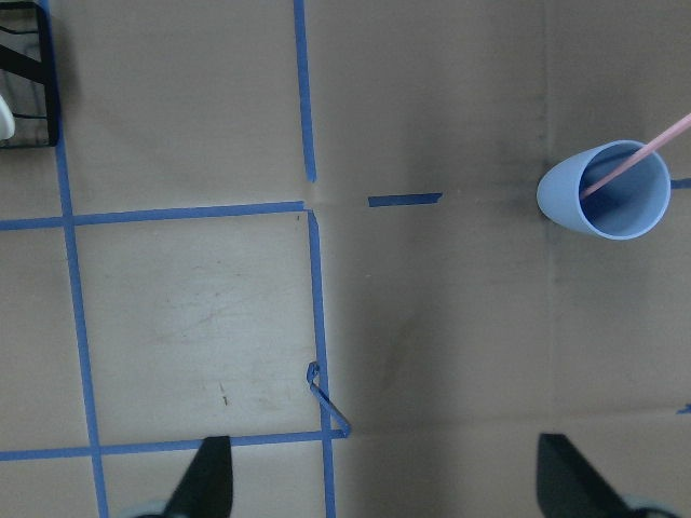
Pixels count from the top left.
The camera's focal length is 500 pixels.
From the lens, the point at (x=361, y=127) is about 48.8 cm away.
Looking through the camera, the point at (x=666, y=111) is about 49.4 cm away.
In this image, the depth of the point at (x=523, y=376) is roughly 52.2 cm.
The range from the camera to the point at (x=53, y=286) is 49.8 cm.
The photo places the point at (x=66, y=138) at a depth of 48.3 cm.
The distance from the camera to the point at (x=139, y=427) is 51.8 cm.
